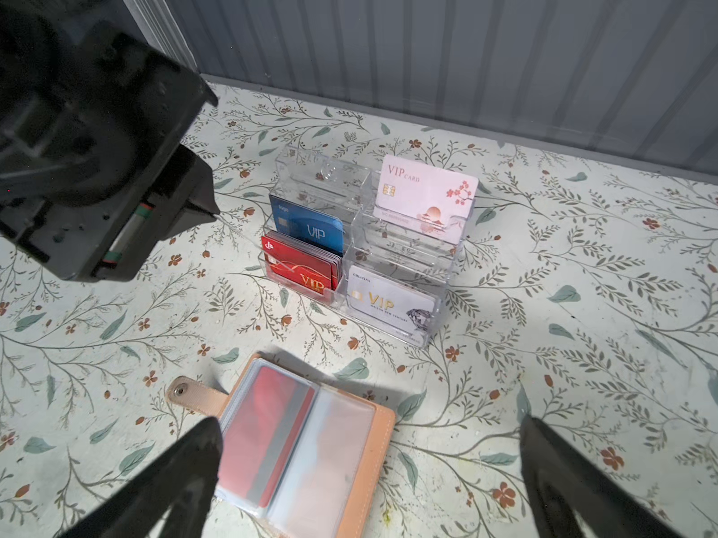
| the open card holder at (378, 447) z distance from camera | 0.23 m |
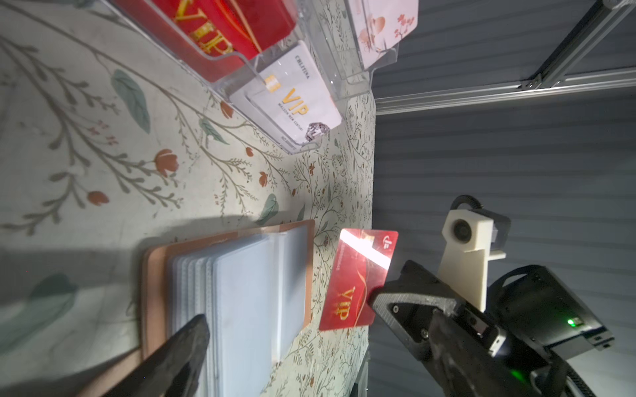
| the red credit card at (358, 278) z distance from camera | 0.18 m |
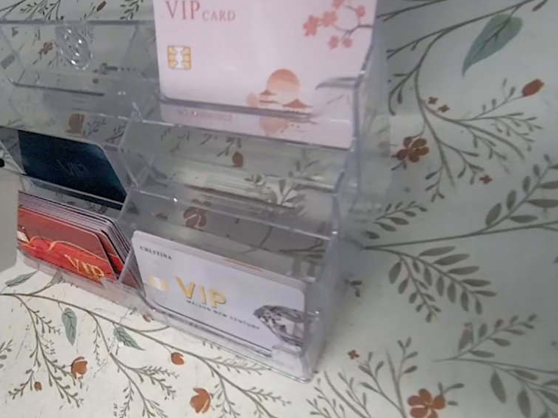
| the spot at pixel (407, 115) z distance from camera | 0.29 m |
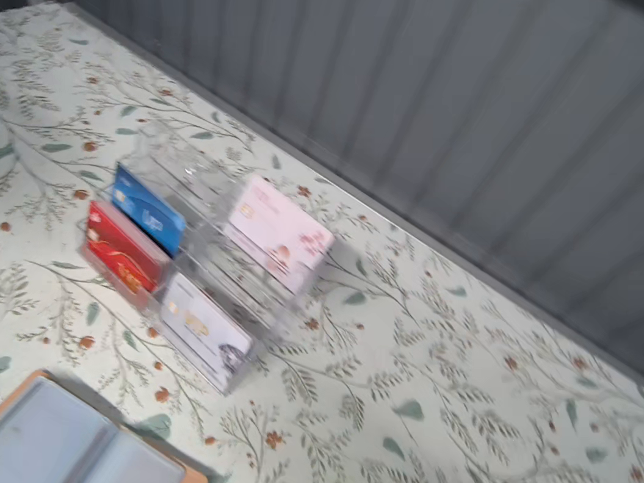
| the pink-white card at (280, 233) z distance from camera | 0.34 m |
